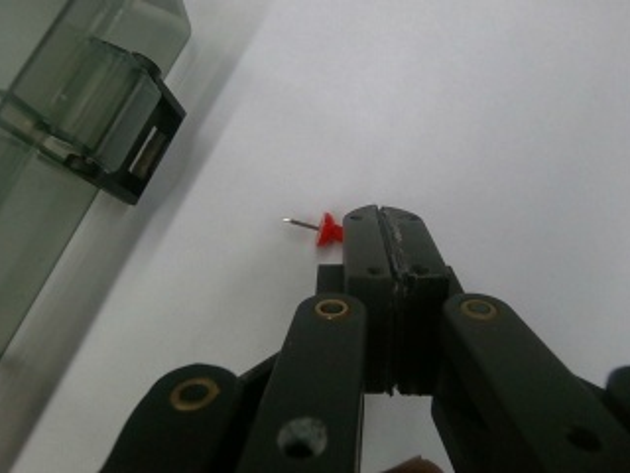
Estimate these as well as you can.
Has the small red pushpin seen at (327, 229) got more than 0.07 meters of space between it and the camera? yes
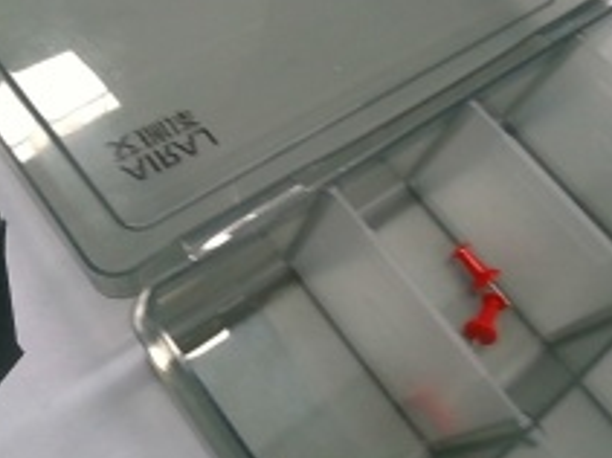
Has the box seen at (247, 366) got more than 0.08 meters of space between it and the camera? yes
